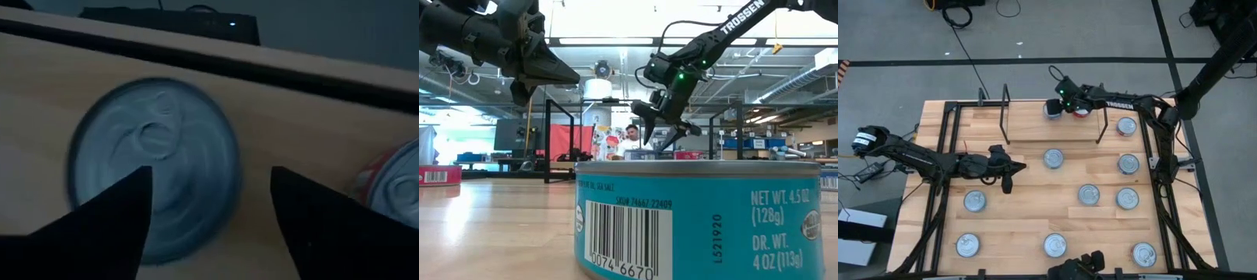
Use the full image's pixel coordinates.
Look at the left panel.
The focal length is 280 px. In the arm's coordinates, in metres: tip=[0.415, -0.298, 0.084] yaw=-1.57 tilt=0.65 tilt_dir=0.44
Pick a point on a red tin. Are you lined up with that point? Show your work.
Red tin: at (415, 192)
Where the gripper would land if lowered straight down: (219, 176)
Offset right in the picture ~ 0.073 m
Offset up in the picture ~ -0.006 m
Picture right, in the arm's axes = (cos(yaw), sin(yaw)) = (cos(-1.57), sin(-1.57)) = (0.001, -1.000)
Picture up, in the arm's axes = (-sin(yaw), cos(yaw)) = (1.000, 0.001)
Move = offset right * picture right + offset up * picture up = 0.073 * (0.001, -1.000) + (-0.006) * (1.000, 0.001) = (-0.006, -0.073) m
Target = tip + move = (0.415, -0.298) + (-0.006, -0.073) = (0.409, -0.371) m
Distance to move = sqrt((-0.006)**2 + (-0.073)**2) = 0.073 m
Lined up (within 0.02 m)? 0.073 >= 0.02, so no
